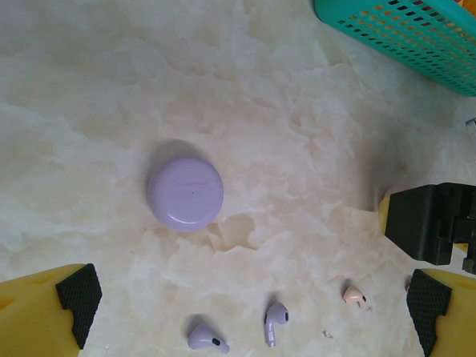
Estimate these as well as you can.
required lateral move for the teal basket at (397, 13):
right
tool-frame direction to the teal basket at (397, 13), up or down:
up
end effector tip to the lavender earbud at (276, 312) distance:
159 mm
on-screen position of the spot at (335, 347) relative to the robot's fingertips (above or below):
below
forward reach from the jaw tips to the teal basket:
210 mm
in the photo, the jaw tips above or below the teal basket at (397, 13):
below
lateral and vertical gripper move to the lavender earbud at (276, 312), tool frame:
18 mm right and 127 mm down
